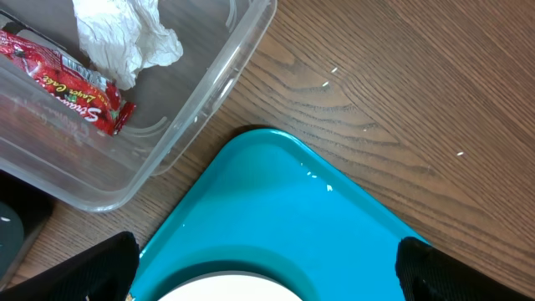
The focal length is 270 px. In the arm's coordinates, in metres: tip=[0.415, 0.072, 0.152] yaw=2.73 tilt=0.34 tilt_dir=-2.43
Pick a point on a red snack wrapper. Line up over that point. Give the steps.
Red snack wrapper: at (77, 84)
Going straight down, the gripper lands at: (241, 163)
Gap right in the image ≈ -0.117 m
Gap up in the image ≈ 0.065 m
Image right, in the arm's axes = (cos(yaw), sin(yaw)) = (cos(2.73), sin(2.73)) = (-0.916, 0.400)
Image up, in the arm's axes = (-sin(yaw), cos(yaw)) = (-0.400, -0.916)
Move = gap right · image right + gap up · image up = -0.117 · (-0.916, 0.400) + 0.065 · (-0.400, -0.916) = (0.081, -0.106) m
New position = tip + move = (0.415, 0.072) + (0.081, -0.106) = (0.496, -0.034) m
Distance to move = √(0.081² + (-0.106)²) = 0.133 m
Lined up before the move (within 0.02 m)? 0.133 ≥ 0.02, so no
